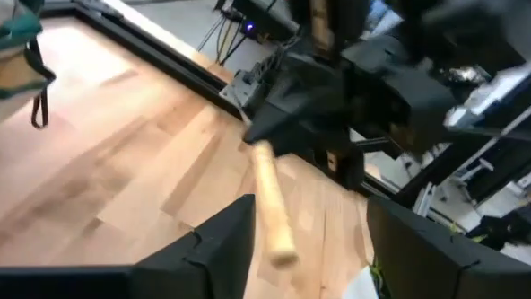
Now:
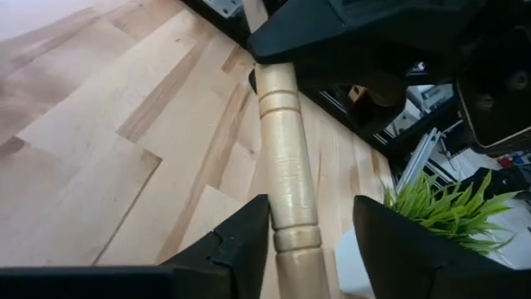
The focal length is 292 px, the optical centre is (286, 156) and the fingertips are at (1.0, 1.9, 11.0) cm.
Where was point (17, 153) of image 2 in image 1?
[97, 228]
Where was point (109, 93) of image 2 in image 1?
[155, 179]
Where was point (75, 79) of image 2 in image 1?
[132, 171]
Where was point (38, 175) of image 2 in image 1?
[110, 245]
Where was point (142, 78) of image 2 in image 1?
[177, 165]
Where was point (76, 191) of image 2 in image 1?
[134, 256]
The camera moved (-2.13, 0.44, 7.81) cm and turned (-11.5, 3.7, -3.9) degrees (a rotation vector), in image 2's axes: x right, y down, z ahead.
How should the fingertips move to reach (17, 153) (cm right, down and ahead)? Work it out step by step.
Same point in image 1: (97, 228)
Lens distortion: small
Without the rotation = (97, 228) rotated by (11.5, -3.7, 3.9) degrees = (72, 156)
Parallax in x = 72 - 17 = 55 px
Pixels from centre = 72 - 286 = -214 px
Depth = (focal length * move right - pixels from centre * move ahead) / parallax = (292 * (-2.13) - (-214) * 7.81) / 55 = (-621.96 - (-1671.34)) / 55 = 1049.38 / 55 = 19.1 cm
Right of the camera ~ -17.9 cm
Down from the camera ~ -0.2 cm
Offset = (right, down, depth) - fingertips = (-17.9, -0.2, 19.1) - (1.0, 1.9, 11.0) = (-18.9, -2.1, 8.1) cm
Between the fingers? no
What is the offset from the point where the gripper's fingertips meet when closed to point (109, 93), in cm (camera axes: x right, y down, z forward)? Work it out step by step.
Same point in image 1: (155, 179)
Lens distortion: small
Without the rotation = (155, 179) rotated by (11.5, -3.7, 3.9) degrees = (131, 110)
Parallax in x = 131 - 109 = 22 px
Pixels from centre = 131 - 286 = -155 px
Depth = (focal length * move right - pixels from centre * move ahead) / parallax = (292 * (-2.13) - (-155) * 7.81) / 22 = (-621.96 - (-1210.55)) / 22 = 588.59 / 22 = 26.8 cm
Right of the camera ~ -16.5 cm
Down from the camera ~ -5.8 cm
Offset = (right, down, depth) - fingertips = (-16.5, -5.8, 26.8) - (1.0, 1.9, 11.0) = (-17.5, -7.7, 15.8) cm
Between the fingers? no
